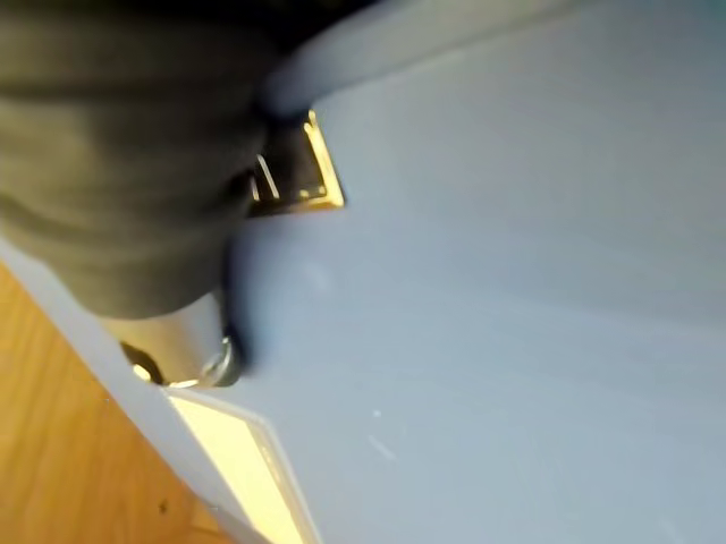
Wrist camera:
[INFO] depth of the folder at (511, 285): 8.1 cm
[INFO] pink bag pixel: no pink bag in view
